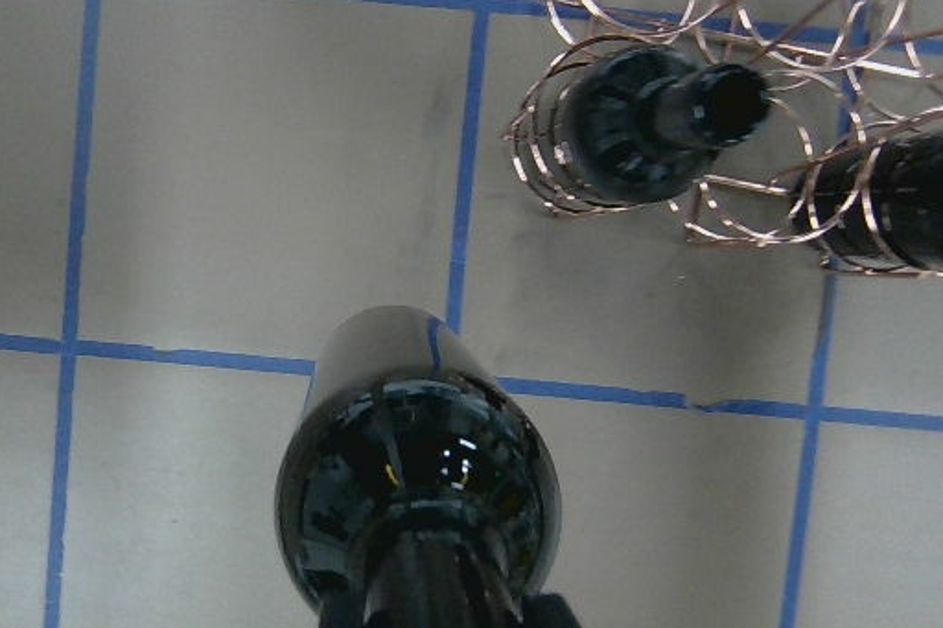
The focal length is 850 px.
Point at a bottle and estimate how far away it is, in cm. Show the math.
Position in the image: (645, 120)
Edge pixels: (605, 59), (702, 173)
Size in pixels = √((702 - 605)² + (173 - 59)²) = 150 px
Actual size ≈ 6.6 cm
Distance from the camera = focal length · actual size / size in pixels = 850 · 6.6 / 150 = 37.4 cm
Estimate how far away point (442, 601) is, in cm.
14.3
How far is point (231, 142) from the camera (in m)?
0.54
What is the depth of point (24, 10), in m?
0.53
